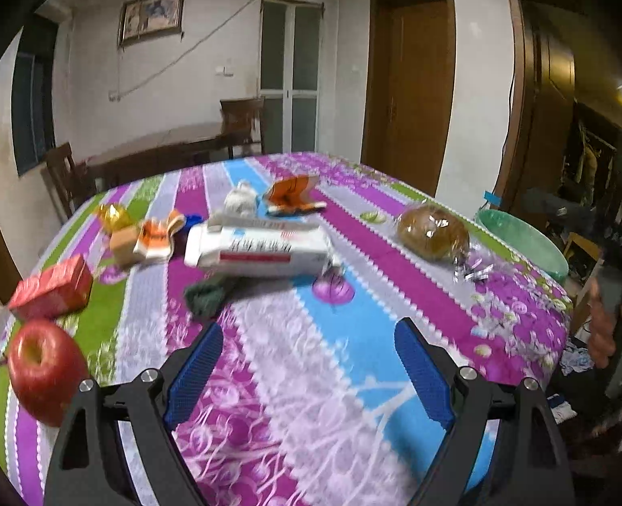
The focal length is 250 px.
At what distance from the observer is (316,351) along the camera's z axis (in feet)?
0.562

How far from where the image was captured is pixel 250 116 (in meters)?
2.049

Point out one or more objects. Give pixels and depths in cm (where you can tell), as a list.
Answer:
- red apple (45,365)
- small brown box (124,246): 23.2 cm
- white box (259,248): 20.9 cm
- dark green scrap (205,296): 18.7 cm
- dark wooden table (166,151): 99.5 cm
- striped tablecloth (348,316): 20.0 cm

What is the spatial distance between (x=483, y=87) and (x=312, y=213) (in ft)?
4.997

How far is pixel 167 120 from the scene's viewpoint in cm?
173.8

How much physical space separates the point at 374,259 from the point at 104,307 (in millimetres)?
301

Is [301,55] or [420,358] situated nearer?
[420,358]

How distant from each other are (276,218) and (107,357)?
0.907 feet

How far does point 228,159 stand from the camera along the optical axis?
2.162 meters

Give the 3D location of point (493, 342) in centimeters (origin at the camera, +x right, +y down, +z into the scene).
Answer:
(16.6, 7.9, 16.8)

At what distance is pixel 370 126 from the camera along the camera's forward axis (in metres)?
2.043

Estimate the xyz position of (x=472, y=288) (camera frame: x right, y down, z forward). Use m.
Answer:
(0.179, 0.038, 0.229)

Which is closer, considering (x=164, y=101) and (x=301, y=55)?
(x=164, y=101)

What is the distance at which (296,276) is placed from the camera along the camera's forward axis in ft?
0.791

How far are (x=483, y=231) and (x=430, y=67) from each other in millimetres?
1912

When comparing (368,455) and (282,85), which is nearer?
(368,455)

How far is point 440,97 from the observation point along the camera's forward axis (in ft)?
4.748

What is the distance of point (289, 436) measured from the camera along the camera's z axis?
0.117m
